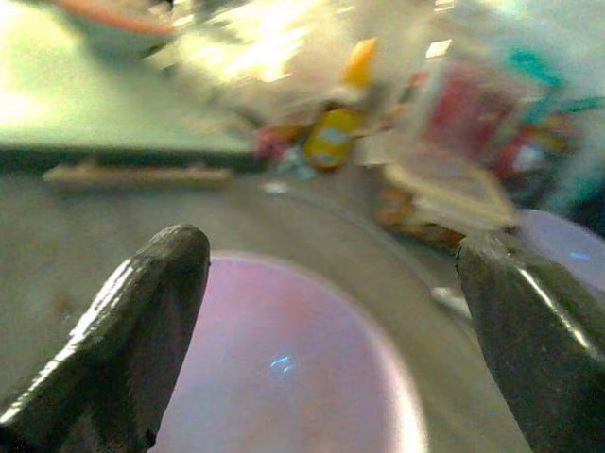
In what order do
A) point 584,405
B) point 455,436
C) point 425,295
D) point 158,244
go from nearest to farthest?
point 584,405 < point 158,244 < point 455,436 < point 425,295

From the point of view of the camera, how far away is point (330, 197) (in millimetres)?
437

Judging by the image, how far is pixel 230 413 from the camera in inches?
7.35

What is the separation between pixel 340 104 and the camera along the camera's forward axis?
1.390 ft

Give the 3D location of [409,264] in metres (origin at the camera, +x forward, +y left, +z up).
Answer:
(0.390, -0.109, -0.044)

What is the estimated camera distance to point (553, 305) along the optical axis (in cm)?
6.4

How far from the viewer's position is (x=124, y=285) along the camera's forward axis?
2.64 inches

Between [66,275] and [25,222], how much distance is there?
5.5 cm

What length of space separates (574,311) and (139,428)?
76 millimetres

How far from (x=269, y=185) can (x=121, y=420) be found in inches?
13.70

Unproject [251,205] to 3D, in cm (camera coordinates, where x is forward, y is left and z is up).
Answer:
(36.8, 4.9, 1.6)

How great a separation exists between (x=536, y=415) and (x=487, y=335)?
0.018 meters

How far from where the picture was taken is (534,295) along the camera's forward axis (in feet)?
0.224

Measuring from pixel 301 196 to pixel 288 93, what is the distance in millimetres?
111

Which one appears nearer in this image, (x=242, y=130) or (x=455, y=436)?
(x=455, y=436)

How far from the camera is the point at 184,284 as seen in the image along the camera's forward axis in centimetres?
8.2

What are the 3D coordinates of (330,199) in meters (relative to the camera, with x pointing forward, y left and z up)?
(0.435, -0.031, 0.025)

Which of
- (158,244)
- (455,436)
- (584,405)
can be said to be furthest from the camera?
(455,436)

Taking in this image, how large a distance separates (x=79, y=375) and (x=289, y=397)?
0.511ft

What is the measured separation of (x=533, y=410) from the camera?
0.231 ft

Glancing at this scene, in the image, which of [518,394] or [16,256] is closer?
[518,394]

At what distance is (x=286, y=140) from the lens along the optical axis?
424mm

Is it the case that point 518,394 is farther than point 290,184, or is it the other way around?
point 290,184
